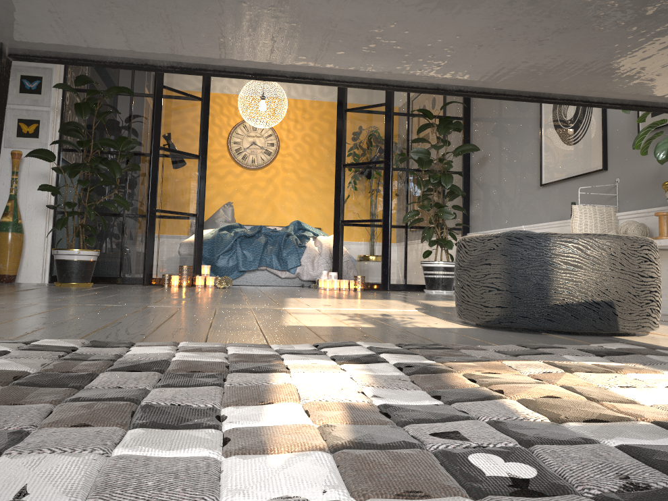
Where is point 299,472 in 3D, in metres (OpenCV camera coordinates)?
(-0.03, 0.19, 0.53)

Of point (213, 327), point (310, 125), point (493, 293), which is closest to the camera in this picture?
point (213, 327)

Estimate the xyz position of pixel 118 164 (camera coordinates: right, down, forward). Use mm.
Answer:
(-1845, -738, 5078)

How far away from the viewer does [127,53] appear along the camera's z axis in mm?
732

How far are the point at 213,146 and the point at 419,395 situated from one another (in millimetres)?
7800

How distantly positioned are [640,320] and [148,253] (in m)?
4.08

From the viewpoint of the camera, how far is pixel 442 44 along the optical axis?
67 centimetres

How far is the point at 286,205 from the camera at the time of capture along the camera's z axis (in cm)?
845

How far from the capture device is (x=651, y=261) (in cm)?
202

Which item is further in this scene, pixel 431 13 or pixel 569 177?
pixel 569 177

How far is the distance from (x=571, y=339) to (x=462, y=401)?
1159 millimetres

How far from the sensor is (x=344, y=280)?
5543 millimetres

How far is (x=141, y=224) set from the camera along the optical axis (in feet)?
18.2

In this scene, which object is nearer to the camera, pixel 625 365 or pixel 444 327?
pixel 625 365

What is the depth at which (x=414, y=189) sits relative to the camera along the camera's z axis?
6.02 meters

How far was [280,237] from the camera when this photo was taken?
6.37 m

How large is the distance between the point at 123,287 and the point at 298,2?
4532 mm

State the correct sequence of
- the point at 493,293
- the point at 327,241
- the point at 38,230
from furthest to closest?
the point at 327,241, the point at 38,230, the point at 493,293

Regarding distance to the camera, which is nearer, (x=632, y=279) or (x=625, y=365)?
(x=625, y=365)

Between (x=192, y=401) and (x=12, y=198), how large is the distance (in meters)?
4.95

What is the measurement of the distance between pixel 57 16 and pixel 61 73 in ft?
17.9

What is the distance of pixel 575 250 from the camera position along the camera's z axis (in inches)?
76.7

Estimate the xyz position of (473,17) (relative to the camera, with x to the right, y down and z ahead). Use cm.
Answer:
(14, -24, 60)
